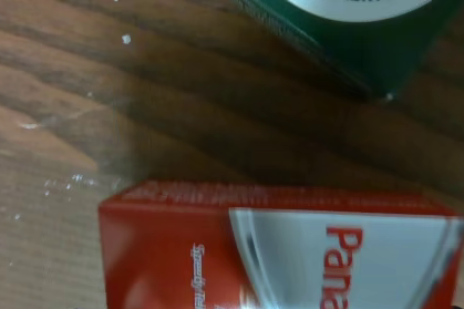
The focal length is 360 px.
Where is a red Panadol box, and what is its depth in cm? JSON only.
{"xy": [280, 286], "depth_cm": 8.7}
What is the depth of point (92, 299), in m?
0.127
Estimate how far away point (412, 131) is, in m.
0.104
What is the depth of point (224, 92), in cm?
10.6
